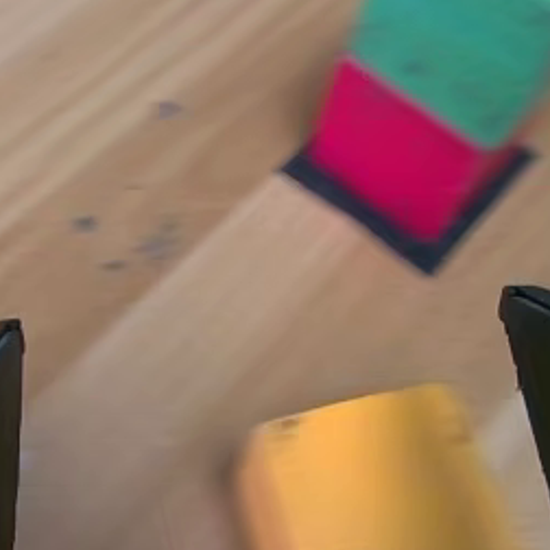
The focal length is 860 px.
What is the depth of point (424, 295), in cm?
21.0
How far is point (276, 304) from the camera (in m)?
0.208
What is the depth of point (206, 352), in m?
0.201
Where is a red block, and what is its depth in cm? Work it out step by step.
Pixel: (380, 142)
Endpoints: (321, 114), (471, 195)
Apparent size = √((471 - 321)² + (195 - 114)²) = 170 px
Actual size ≈ 4.1 cm
Distance from the camera = focal length × actual size / apparent size = 860 × 4.1 / 170 = 20.7 cm
